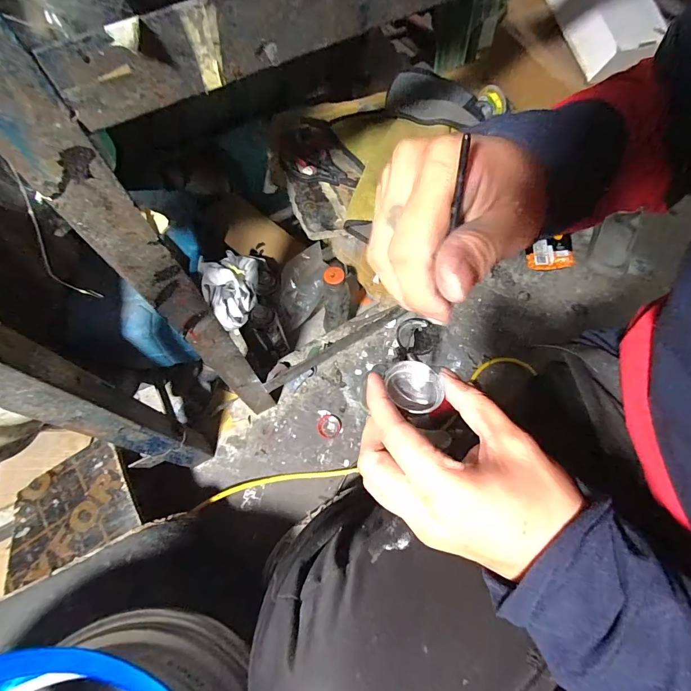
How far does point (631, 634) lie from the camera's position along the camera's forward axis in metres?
0.168

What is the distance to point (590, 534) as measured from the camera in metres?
0.174

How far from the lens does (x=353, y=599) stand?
202 mm

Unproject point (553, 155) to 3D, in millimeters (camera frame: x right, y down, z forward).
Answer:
(157, -143, 273)

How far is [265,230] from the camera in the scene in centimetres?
82.3

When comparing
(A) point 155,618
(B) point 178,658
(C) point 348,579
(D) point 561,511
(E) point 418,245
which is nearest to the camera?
(E) point 418,245

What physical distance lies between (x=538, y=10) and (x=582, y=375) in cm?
59.3

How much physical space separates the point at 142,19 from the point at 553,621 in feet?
1.213

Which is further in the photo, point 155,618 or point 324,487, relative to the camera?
point 324,487

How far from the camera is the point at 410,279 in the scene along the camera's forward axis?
15.9 cm

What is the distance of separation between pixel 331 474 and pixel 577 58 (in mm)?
808

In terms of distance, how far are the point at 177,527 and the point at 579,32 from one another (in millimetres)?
944

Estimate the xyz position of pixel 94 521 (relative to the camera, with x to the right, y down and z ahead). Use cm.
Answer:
(-37.0, 26.0, 53.4)

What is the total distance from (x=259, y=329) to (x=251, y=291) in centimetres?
8.1

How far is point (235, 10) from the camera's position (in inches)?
8.48

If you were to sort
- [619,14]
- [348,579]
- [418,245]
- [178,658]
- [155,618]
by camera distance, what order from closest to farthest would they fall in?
1. [418,245]
2. [348,579]
3. [178,658]
4. [155,618]
5. [619,14]

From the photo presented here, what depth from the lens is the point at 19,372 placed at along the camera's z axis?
312 mm

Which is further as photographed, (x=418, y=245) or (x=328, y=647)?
(x=328, y=647)

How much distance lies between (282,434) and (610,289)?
2.817 ft

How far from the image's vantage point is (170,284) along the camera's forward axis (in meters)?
0.356

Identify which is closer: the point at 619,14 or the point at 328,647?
the point at 328,647

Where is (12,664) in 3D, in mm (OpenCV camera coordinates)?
(-292, 279, 317)

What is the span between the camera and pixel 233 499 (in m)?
0.706
